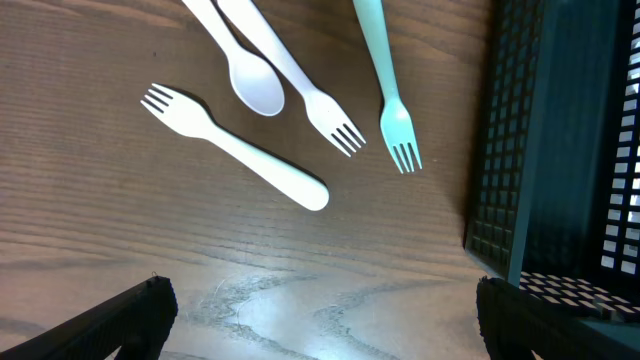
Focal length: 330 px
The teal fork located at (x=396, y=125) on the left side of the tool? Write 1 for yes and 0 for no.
0
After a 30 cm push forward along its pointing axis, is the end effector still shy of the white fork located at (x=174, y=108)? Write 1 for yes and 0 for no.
0
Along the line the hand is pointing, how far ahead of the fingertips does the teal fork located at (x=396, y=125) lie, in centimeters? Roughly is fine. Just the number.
18
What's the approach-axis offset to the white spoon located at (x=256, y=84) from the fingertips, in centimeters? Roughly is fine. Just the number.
18
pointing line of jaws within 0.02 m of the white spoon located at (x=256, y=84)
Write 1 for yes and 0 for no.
0
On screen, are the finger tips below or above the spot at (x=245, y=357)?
above
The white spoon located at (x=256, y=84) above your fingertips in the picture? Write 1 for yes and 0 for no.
1
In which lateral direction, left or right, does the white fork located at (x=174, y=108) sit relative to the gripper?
left
